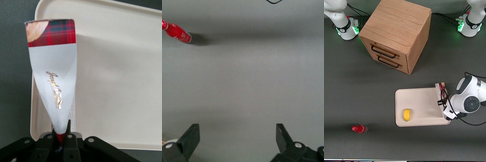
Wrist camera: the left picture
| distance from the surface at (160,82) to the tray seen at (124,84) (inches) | 2.6 |
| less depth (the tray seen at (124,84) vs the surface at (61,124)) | surface at (61,124) |
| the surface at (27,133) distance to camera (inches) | 9.9 |
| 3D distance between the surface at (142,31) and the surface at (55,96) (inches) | 6.8 |
